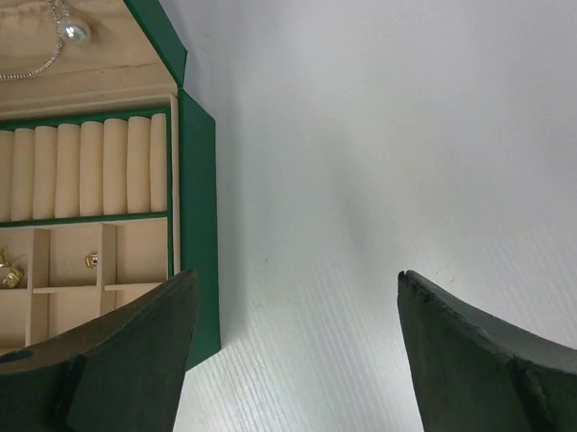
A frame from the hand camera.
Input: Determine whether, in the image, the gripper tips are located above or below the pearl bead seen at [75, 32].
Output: Below.
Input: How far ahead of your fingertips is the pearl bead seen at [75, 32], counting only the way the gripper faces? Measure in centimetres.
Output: 14.3 cm.
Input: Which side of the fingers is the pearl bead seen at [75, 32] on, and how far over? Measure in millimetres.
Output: Left 120 mm.
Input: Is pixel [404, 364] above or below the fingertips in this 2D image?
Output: Below.
